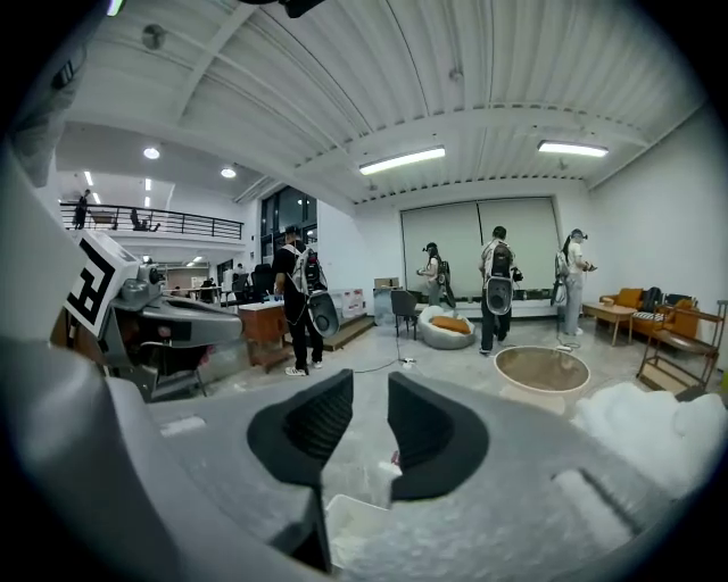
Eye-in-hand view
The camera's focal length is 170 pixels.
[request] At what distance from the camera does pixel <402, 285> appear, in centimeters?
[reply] 385.3 cm
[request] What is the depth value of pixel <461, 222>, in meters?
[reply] 3.331 m
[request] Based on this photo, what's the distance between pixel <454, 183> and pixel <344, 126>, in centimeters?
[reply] 255.8 cm
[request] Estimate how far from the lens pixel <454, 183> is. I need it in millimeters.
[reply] 3095 mm
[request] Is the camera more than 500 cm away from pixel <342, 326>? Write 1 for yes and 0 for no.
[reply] 0
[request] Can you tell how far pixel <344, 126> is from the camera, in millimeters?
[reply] 1646 mm
